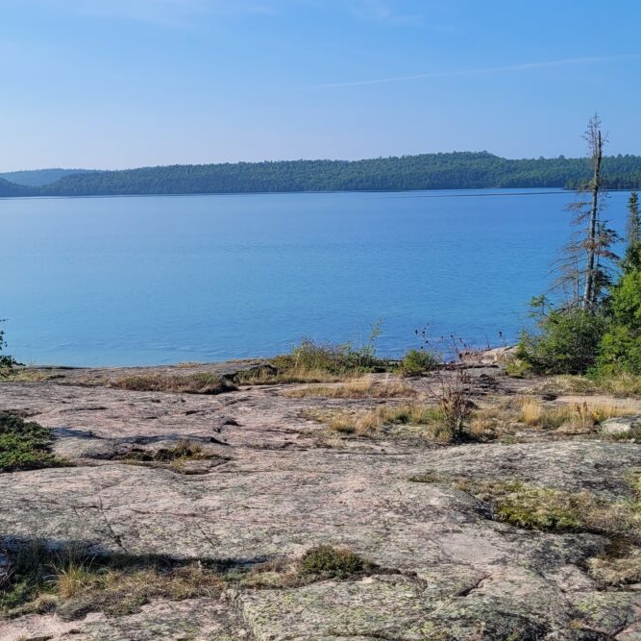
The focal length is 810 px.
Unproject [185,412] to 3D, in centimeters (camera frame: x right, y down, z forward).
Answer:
(-321, 220, 1927)

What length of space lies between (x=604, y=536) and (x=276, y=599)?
435 cm

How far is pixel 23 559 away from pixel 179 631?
110 inches

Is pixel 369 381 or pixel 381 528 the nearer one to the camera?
pixel 381 528

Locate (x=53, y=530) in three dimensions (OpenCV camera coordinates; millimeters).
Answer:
(-3348, 2623, 10099)

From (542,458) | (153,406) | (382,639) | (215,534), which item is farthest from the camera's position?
(153,406)

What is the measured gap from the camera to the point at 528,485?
481 inches

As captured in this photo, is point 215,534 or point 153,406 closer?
point 215,534

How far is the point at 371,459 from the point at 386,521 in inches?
151

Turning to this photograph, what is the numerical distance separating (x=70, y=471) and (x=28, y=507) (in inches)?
89.9

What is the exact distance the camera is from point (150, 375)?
2841 cm

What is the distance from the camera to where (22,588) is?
8683 mm

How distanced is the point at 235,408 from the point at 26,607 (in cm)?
1203

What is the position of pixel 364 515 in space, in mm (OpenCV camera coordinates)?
(554, 2503, 10704)

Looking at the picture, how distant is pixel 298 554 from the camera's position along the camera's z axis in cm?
934

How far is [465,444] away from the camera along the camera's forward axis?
52.7 feet

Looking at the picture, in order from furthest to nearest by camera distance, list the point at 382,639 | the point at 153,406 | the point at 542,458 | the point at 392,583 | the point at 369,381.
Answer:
the point at 369,381
the point at 153,406
the point at 542,458
the point at 392,583
the point at 382,639

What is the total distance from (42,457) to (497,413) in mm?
10033

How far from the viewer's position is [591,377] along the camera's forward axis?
2845 centimetres

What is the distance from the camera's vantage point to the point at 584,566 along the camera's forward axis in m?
9.15

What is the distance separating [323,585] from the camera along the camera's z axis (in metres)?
8.43

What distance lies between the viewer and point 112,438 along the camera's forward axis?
15615mm

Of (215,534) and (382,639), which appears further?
(215,534)
